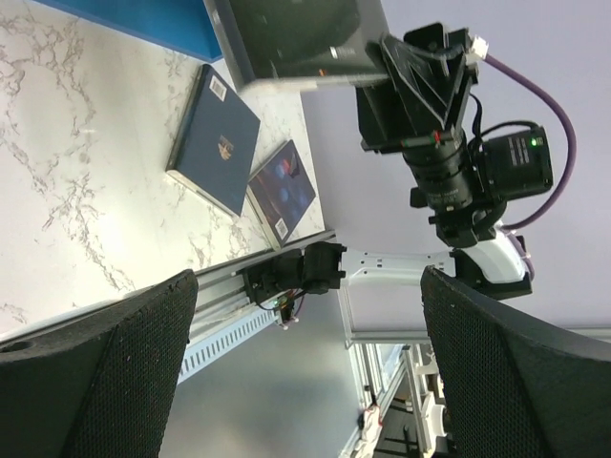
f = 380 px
pixel (403, 390) distance from lens:
1363 mm
how much farther pixel (244, 273) is than pixel (468, 404):
550 mm
farthest of pixel (494, 245) and pixel (263, 261):
Pixel (263, 261)
